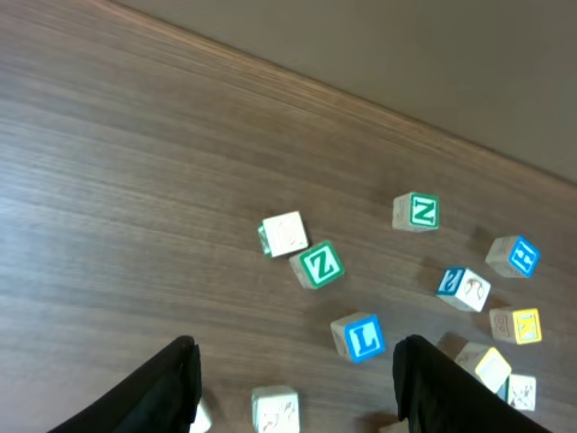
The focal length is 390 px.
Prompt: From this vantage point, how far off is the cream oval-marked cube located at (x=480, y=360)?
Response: about 342 millimeters

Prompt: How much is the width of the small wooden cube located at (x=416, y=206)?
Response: about 40 millimeters

